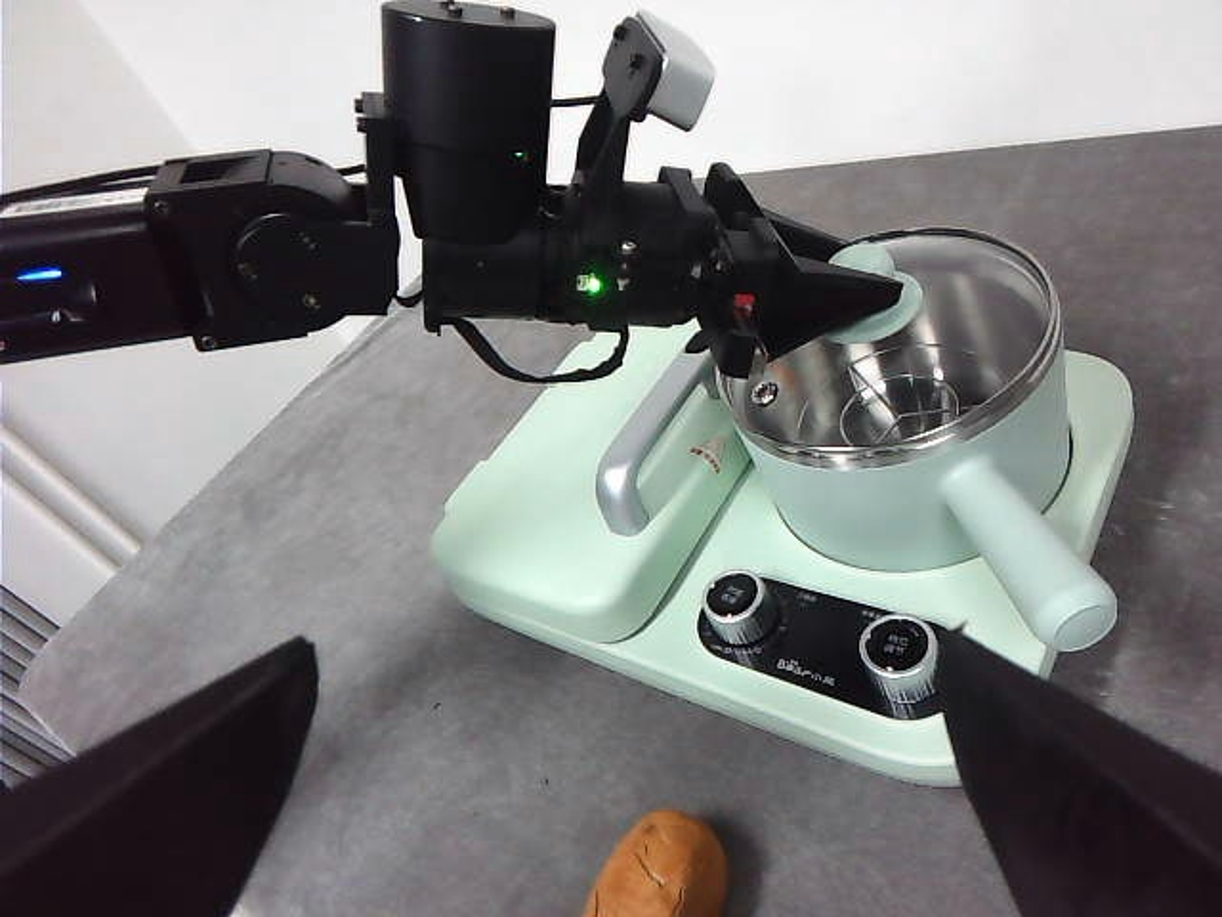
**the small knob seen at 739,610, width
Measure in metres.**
0.032

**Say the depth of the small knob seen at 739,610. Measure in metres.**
0.423

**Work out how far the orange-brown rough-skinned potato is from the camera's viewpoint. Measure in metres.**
0.375

